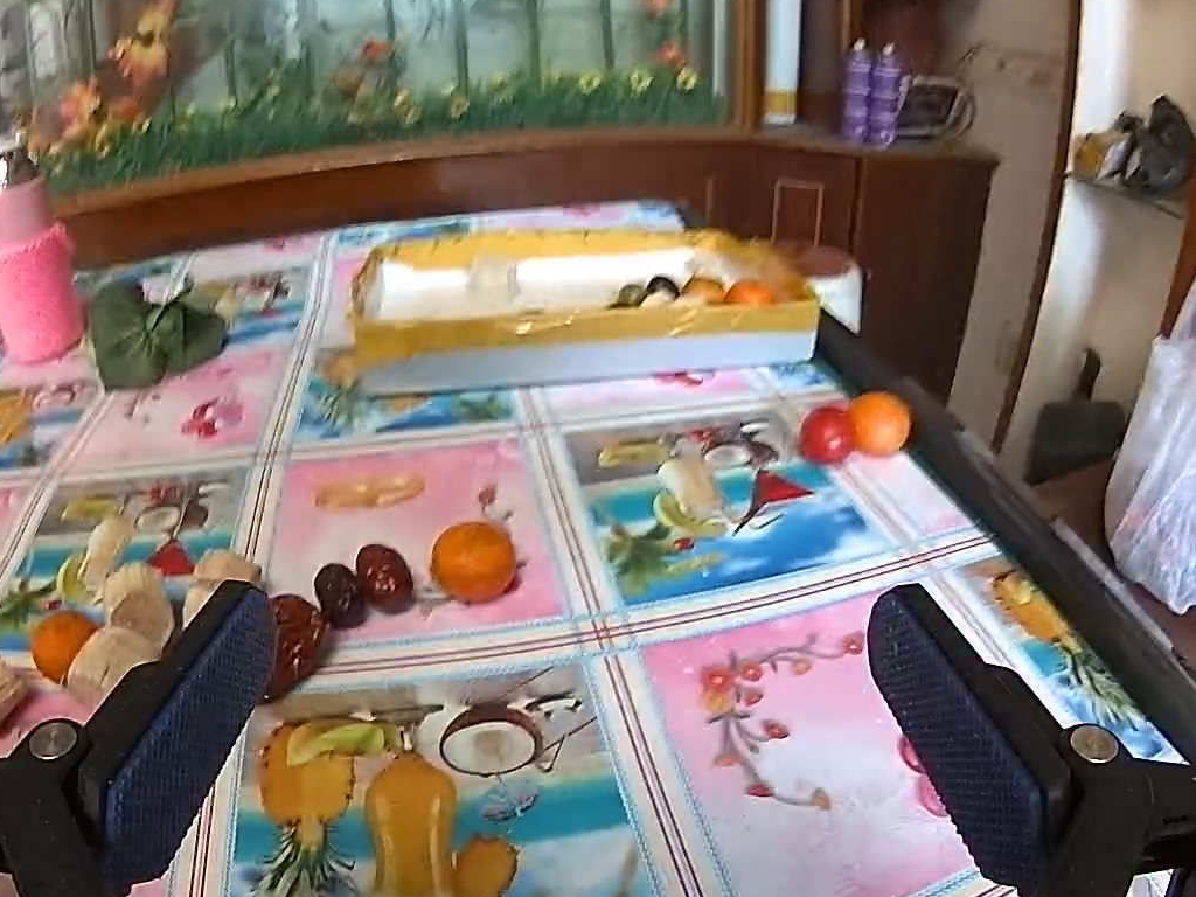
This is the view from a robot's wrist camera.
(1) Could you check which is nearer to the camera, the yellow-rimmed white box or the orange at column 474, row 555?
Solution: The orange.
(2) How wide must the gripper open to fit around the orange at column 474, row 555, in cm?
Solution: 3.4 centimeters.
